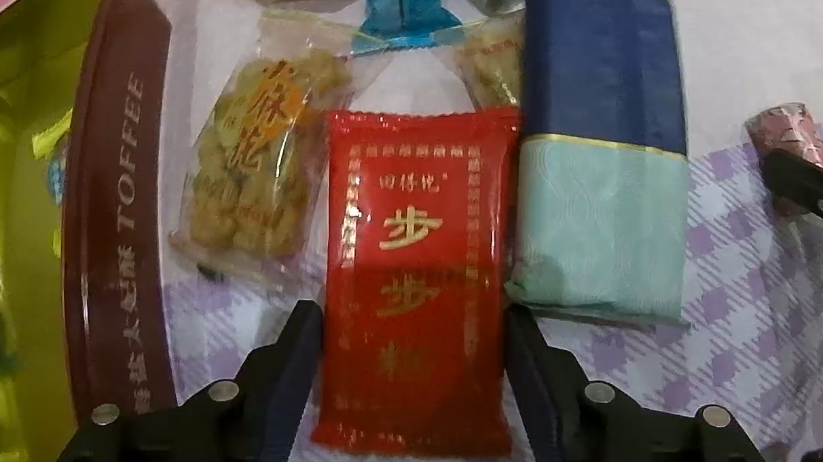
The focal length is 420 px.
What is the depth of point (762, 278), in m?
0.113
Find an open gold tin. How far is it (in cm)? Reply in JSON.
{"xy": [117, 177], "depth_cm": 11.2}
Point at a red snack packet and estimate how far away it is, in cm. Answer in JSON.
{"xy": [415, 285], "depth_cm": 11.4}
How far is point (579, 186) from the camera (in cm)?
10.2
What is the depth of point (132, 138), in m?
0.122
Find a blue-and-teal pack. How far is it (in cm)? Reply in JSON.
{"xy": [602, 150], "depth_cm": 10.2}
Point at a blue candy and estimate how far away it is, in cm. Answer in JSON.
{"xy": [405, 7], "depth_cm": 14.5}
